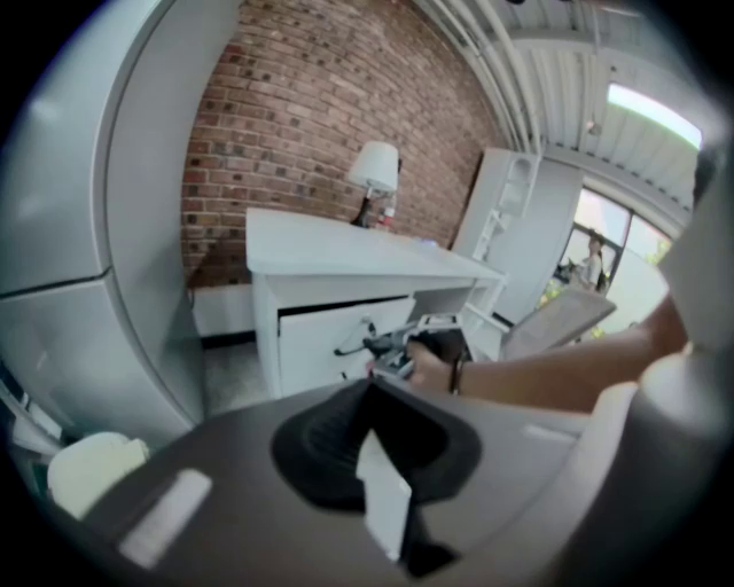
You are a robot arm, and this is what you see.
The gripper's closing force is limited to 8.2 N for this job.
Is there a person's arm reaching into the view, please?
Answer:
Yes, an arm is reaching in from the right.
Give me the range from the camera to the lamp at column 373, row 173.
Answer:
56.5 centimeters
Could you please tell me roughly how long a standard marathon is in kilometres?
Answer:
About 42.2 kilometres
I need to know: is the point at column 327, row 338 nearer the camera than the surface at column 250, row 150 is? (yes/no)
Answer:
yes
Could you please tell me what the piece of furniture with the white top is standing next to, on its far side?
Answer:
It is standing next to a brick wall.
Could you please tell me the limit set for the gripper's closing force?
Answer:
8.2 N
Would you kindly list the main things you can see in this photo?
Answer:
Desk, lamp, brick wall, grey cabinet, shelves, window, arm, person
